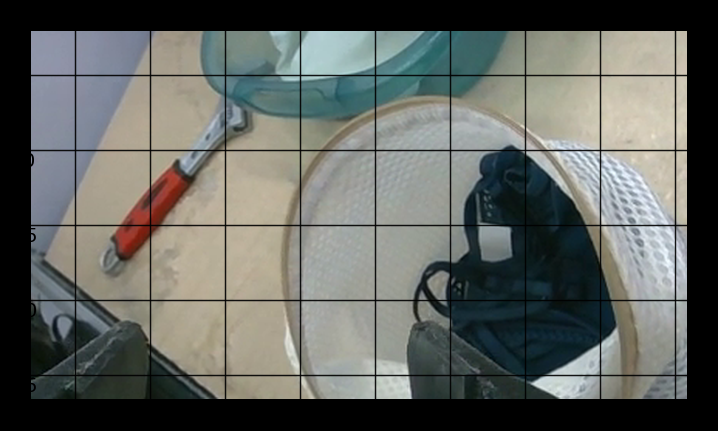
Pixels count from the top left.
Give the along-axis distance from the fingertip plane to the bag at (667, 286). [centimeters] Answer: About 5.8 centimeters
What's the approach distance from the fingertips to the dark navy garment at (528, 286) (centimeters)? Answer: About 11.9 centimeters
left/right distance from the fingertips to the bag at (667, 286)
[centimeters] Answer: 13.6 centimeters to the right
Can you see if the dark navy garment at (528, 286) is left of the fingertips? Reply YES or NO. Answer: NO
